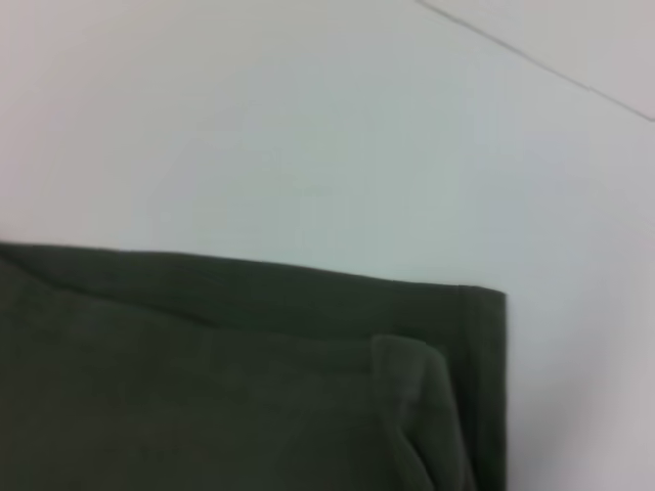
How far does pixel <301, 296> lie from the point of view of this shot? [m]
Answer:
0.259 m
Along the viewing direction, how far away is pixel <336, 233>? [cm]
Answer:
28.2 cm
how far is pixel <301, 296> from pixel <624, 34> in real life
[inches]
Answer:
9.2 in
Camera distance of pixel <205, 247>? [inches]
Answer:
10.8 in
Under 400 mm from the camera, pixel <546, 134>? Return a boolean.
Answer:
true
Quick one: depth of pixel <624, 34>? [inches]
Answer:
13.3 in
